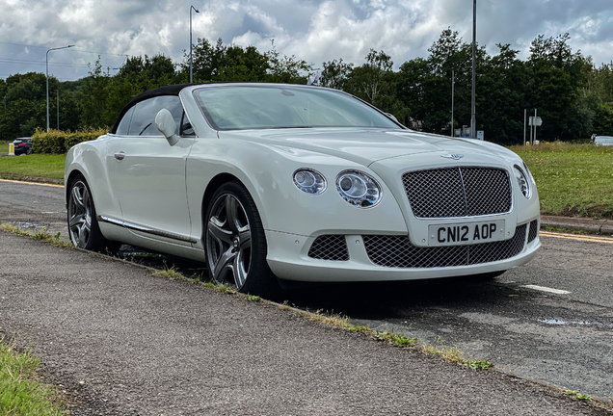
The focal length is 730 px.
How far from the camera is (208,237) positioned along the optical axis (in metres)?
5.03

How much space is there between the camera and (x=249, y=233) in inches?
184

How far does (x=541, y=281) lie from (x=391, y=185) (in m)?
2.01

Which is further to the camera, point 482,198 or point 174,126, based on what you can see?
point 174,126

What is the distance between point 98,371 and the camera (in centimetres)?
296

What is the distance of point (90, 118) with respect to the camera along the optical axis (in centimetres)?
7025

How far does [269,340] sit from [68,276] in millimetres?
2203

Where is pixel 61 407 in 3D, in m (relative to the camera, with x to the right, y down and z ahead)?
(-0.84, 0.68, 2.50)

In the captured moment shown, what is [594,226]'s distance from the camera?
9.15 meters

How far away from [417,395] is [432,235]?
68.9 inches

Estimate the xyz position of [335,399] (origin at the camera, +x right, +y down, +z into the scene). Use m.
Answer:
(0.11, 0.70, 2.67)

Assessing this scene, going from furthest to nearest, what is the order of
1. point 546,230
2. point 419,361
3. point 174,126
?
point 546,230
point 174,126
point 419,361

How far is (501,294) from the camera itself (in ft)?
17.1

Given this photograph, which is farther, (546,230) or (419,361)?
(546,230)

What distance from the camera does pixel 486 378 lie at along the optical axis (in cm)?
293

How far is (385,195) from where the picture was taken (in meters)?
4.30

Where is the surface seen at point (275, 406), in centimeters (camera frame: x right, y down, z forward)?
(-11, 70, 259)

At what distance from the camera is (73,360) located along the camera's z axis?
122 inches

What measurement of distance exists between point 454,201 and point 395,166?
431 mm

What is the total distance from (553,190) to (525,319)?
26.2ft

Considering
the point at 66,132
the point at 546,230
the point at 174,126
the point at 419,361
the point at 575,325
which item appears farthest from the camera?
the point at 66,132

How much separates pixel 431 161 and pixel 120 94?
48.3 m

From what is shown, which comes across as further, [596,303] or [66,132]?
[66,132]
